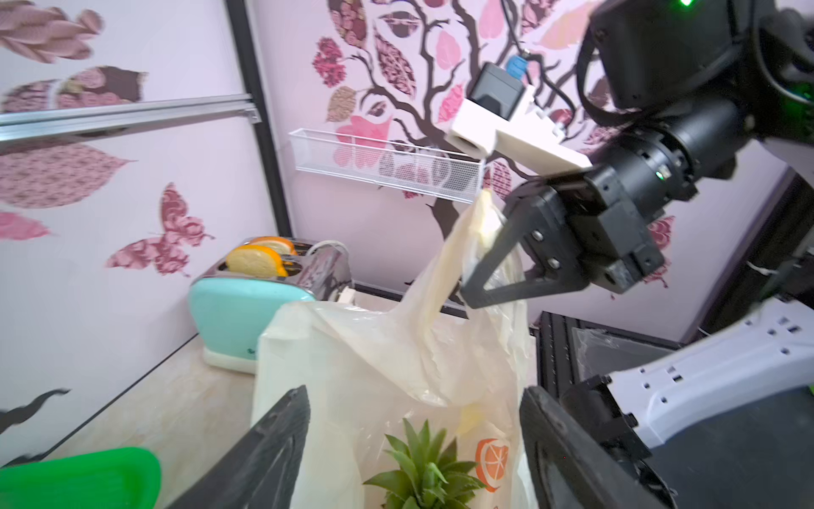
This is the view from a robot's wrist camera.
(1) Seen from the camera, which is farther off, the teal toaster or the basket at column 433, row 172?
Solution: the basket
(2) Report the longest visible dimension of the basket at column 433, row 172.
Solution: about 18.3 in
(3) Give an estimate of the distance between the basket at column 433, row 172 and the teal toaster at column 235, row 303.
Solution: about 17.4 in
